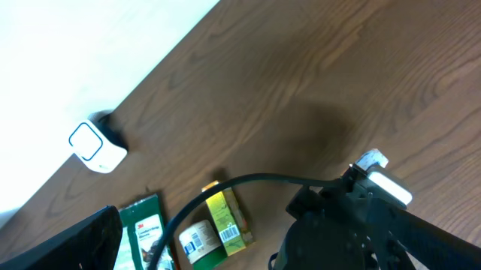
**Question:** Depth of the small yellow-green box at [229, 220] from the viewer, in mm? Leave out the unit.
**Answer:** 442

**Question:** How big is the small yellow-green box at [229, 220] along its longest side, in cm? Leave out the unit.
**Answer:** 10.7

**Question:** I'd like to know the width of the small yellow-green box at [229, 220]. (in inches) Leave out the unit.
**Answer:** 2.2

